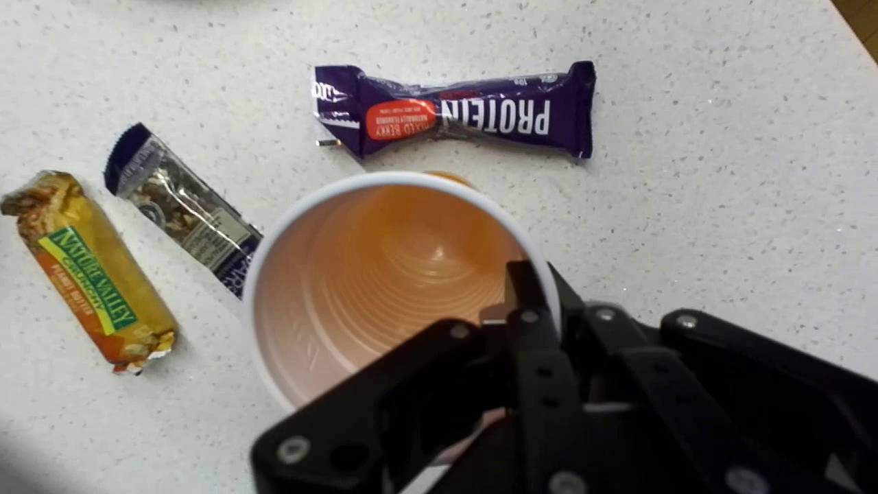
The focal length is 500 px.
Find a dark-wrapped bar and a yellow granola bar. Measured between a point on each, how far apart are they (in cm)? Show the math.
Dark-wrapped bar: pixel (186, 202), depth ≈ 28.6 cm
Yellow granola bar: pixel (99, 275), depth ≈ 28.9 cm
Offset in the image plane ≈ 6.6 cm
Depth offset = 28.9 - 28.6 = 0.3 cm
Distance = √(offset in the image plane² + depth offset²) = √(6.6² + 0.3²) = 6.6 cm
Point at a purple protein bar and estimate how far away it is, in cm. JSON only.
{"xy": [479, 123], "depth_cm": 25.1}
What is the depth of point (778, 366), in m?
0.10
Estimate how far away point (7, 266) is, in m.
0.32
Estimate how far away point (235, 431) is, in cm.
34.4
